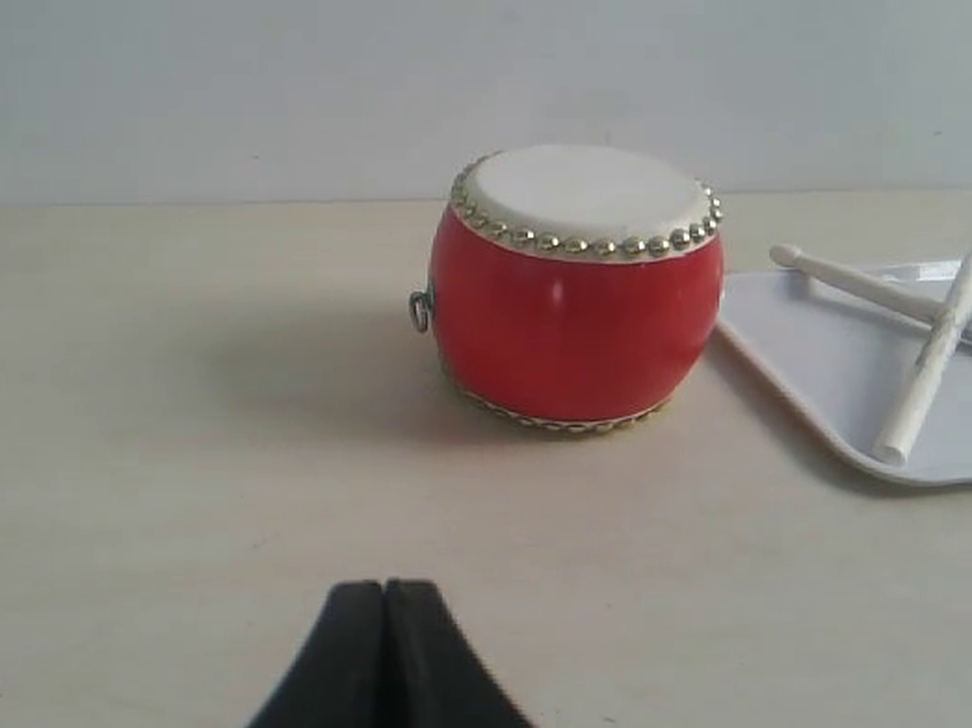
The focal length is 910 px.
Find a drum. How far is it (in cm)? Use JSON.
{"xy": [569, 305], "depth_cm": 38.8}
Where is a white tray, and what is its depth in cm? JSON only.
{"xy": [829, 348], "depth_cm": 50.3}
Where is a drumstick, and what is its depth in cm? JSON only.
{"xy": [924, 376], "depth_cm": 45.3}
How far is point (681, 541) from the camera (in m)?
0.38
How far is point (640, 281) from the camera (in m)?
0.38
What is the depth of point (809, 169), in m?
0.69
